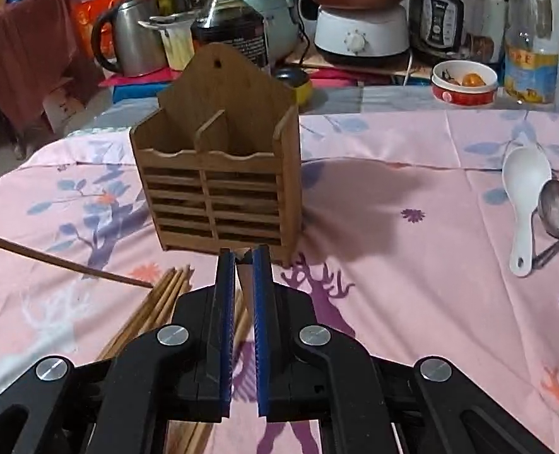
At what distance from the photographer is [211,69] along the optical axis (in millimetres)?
332

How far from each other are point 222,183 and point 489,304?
0.256 meters

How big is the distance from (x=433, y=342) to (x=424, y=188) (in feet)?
0.705

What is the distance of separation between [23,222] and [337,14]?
2.376ft

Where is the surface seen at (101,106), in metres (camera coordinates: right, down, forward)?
(-1.023, -0.674, 1.988)

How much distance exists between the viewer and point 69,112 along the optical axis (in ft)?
6.211

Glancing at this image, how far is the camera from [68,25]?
167.2 centimetres

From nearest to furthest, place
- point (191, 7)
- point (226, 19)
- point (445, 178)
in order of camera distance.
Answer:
point (226, 19) < point (445, 178) < point (191, 7)

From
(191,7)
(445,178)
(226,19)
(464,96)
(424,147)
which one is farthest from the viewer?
(191,7)

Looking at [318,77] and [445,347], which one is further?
[318,77]

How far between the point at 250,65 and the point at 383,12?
1.842 ft

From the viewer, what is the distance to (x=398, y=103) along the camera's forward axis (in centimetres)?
66.9

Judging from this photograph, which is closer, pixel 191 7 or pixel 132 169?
pixel 132 169

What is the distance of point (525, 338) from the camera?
26.0 centimetres

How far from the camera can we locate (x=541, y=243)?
33.5 centimetres

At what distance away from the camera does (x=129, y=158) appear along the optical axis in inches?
22.41

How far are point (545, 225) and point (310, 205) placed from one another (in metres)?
0.268

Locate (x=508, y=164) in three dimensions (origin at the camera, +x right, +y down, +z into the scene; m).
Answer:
(0.280, -0.064, 0.408)

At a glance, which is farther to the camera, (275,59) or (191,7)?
(191,7)

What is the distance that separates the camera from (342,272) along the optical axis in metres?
0.344

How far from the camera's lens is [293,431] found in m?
0.237

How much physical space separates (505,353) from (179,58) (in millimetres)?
966

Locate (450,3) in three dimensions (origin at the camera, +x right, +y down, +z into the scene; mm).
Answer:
(370, -444, 654)
